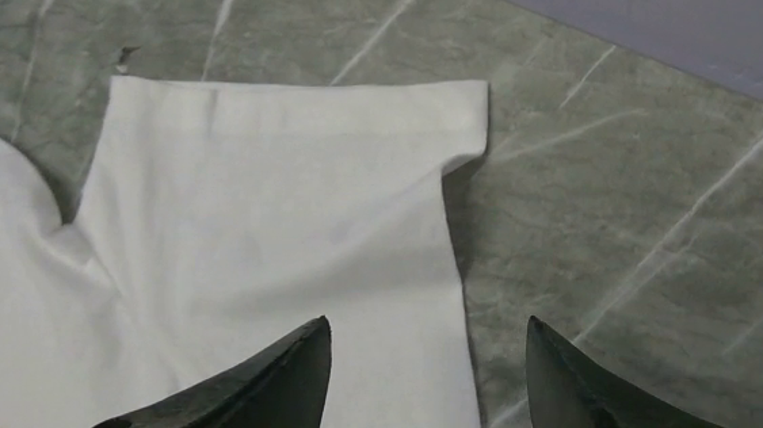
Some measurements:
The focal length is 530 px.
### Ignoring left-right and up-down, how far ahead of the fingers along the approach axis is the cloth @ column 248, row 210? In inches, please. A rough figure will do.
3 in

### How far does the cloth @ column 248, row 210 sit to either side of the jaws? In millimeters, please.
80 mm to the left

